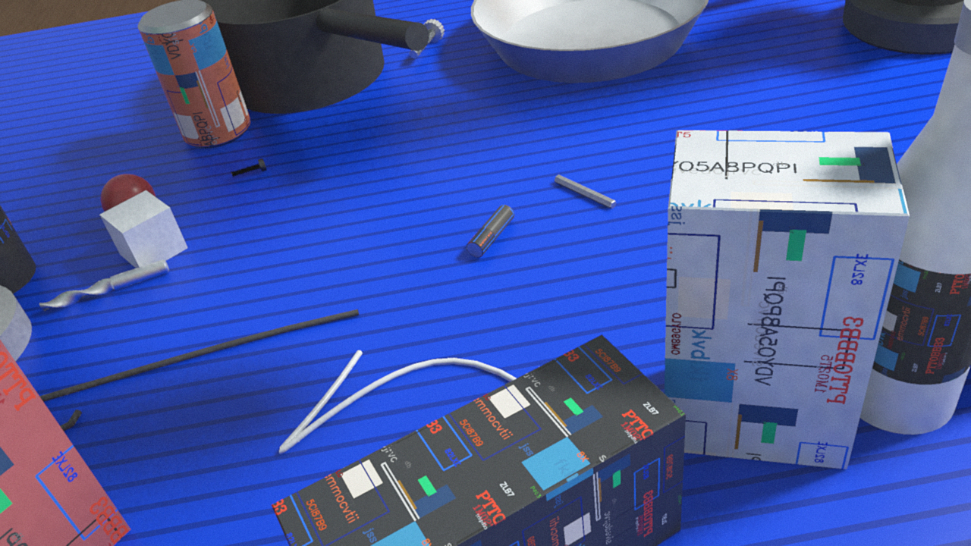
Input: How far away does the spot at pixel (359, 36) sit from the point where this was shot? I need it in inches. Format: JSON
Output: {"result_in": 28.4}
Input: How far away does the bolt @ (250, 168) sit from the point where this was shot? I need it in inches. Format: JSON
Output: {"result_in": 29.5}
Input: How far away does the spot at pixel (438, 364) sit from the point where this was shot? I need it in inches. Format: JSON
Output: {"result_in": 21.3}
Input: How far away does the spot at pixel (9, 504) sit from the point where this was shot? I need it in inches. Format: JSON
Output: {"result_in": 16.0}
